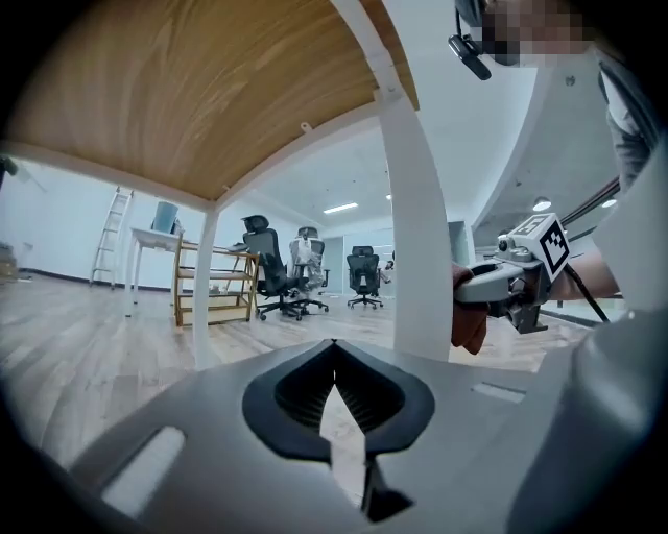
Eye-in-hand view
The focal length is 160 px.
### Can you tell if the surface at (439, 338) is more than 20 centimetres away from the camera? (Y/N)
N

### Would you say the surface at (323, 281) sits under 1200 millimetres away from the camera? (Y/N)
N

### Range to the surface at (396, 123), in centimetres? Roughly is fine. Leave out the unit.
16

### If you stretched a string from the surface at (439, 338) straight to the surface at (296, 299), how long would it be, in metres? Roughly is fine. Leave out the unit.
2.29

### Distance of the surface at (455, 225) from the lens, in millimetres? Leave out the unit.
4125

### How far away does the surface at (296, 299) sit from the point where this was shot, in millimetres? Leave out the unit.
2274

